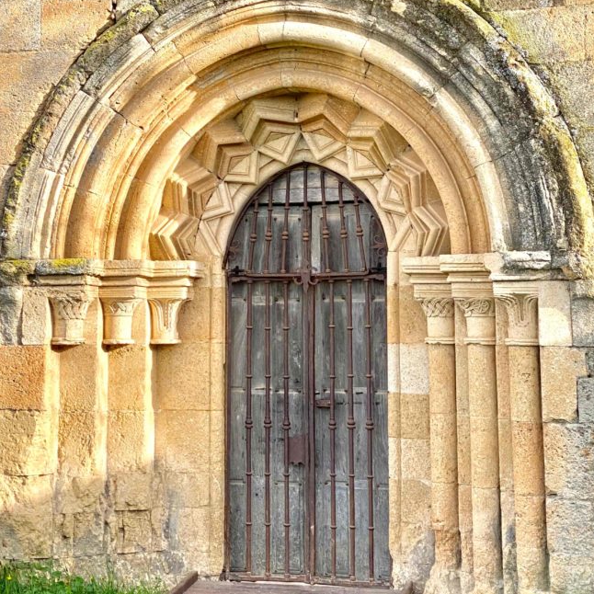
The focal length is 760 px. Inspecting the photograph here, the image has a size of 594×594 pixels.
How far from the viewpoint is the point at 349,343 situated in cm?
514

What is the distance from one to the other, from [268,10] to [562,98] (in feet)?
5.96

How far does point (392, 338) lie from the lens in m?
4.98

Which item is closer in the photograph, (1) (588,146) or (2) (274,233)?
(1) (588,146)

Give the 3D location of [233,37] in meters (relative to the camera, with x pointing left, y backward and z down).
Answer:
(0.39, -4.71, -1.60)

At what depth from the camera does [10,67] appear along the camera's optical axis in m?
4.91

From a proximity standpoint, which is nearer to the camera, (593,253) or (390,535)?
(593,253)

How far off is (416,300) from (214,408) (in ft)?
5.04

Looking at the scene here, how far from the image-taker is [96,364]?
15.9 ft

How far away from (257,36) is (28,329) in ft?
7.53

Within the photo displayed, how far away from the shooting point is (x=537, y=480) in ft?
13.8

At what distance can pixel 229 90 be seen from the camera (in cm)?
496

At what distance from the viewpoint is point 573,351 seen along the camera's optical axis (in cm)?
414

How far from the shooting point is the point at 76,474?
486 centimetres

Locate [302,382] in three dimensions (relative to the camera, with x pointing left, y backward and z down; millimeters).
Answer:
(-41, -5196, 585)

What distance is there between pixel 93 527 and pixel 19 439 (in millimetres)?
739

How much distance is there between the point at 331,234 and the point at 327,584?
2.34 metres

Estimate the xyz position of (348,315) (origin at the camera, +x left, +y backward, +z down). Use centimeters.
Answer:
(-35, -517, 13)

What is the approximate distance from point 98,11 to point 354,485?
3.49m

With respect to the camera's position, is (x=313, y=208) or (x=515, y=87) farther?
(x=313, y=208)

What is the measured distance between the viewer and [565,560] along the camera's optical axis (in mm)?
4109
